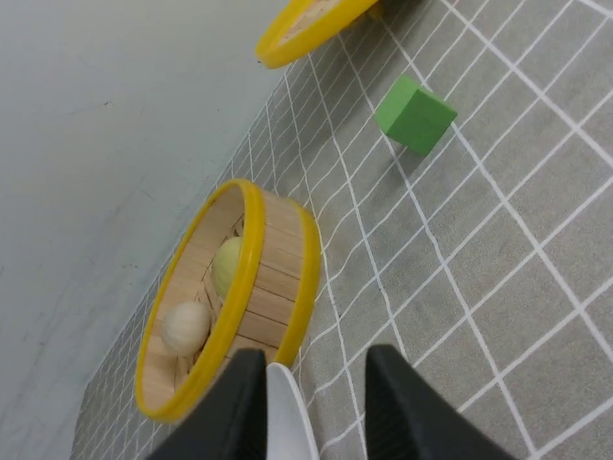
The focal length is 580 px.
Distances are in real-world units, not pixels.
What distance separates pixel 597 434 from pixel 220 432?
0.192 meters

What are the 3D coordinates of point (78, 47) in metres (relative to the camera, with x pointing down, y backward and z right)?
(-0.246, -0.782, -0.308)

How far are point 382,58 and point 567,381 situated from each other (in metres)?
0.364

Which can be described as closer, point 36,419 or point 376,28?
point 376,28

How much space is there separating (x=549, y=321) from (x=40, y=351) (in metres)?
1.017

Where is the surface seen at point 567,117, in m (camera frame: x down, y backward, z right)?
(-0.058, -0.303, 0.133)

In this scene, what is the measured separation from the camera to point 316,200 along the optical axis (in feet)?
1.745

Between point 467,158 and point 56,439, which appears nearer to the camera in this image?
point 467,158

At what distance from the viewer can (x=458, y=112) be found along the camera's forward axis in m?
0.391

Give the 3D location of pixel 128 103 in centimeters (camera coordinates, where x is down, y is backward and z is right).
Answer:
(-18.1, -82.8, -25.5)

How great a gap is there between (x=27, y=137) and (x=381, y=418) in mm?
866

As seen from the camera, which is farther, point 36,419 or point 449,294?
point 36,419

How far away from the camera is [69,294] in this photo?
1.000m

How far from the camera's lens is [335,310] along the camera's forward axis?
423 mm

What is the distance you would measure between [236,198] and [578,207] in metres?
0.348

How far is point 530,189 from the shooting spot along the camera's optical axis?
0.305 m

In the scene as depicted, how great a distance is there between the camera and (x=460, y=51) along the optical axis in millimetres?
420

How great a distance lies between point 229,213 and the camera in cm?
59.4

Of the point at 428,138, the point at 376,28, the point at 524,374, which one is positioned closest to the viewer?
the point at 524,374

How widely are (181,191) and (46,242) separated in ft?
0.797

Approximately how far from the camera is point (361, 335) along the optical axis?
38.2cm

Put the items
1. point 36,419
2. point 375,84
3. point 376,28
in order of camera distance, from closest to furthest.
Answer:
1. point 375,84
2. point 376,28
3. point 36,419

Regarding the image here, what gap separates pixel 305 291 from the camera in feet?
1.495
